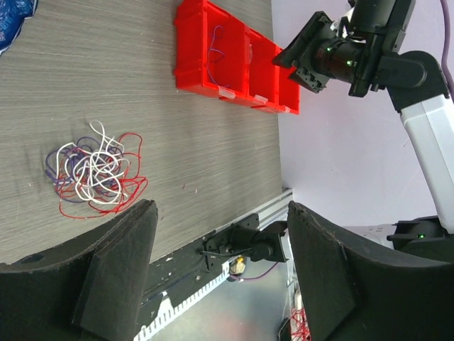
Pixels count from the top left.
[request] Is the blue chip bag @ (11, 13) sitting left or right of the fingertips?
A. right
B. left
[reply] B
